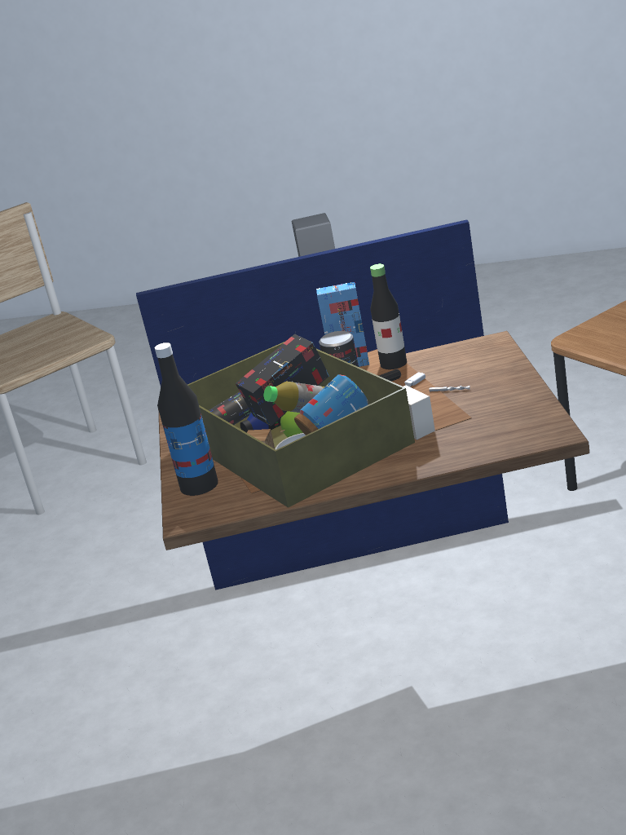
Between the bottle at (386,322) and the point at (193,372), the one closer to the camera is the bottle at (386,322).
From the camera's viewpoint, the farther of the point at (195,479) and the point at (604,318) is the point at (604,318).
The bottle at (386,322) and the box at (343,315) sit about 0.10 m from each other.
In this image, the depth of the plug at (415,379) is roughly 2.59 m.
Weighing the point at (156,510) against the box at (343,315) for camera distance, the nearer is the box at (343,315).
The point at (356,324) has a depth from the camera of 2.68 m.
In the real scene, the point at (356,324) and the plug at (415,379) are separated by 0.19 m, point to point.
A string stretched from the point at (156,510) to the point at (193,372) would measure 0.85 m.
